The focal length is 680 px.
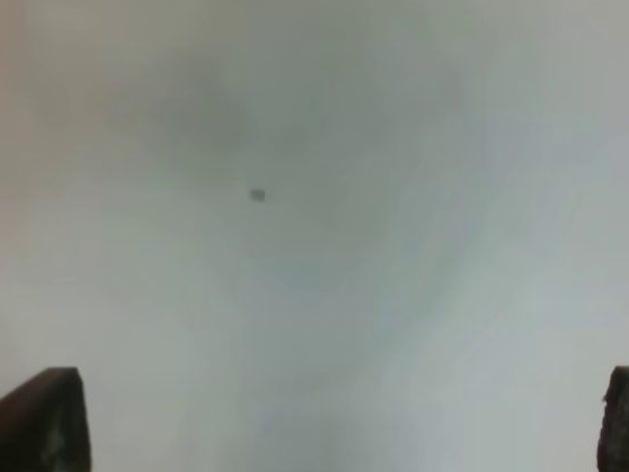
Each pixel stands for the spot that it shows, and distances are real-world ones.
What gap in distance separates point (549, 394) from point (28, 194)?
29.0cm

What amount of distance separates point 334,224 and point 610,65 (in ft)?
0.528

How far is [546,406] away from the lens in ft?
1.195

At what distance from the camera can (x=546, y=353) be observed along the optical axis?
362mm

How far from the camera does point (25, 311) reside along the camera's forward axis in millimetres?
361

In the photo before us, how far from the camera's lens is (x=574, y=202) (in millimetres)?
355

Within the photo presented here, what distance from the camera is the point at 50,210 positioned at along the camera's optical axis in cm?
35.7

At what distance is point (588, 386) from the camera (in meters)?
0.363

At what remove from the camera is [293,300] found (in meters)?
0.360

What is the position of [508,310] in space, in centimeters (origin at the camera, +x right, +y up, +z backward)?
(10.2, -3.9, -36.0)

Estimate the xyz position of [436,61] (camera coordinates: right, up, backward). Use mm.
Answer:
(62, 89, -350)

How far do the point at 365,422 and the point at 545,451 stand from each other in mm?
97

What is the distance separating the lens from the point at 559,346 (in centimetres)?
36.2

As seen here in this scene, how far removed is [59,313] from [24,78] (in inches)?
4.77

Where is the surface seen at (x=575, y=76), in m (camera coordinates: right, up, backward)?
(0.132, 0.081, -0.350)

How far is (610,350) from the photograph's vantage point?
362mm

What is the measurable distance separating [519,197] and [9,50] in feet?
0.883

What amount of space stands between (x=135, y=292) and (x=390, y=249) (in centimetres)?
13.5
